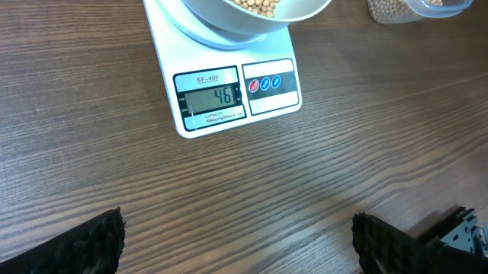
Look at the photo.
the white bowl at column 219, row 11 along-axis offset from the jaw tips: 14 centimeters
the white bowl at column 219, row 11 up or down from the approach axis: up
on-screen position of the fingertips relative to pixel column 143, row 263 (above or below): above
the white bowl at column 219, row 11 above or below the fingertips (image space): above
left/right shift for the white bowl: left 2 centimeters
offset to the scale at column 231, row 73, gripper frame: left 1 centimeter / up 2 centimeters / forward 19 centimeters
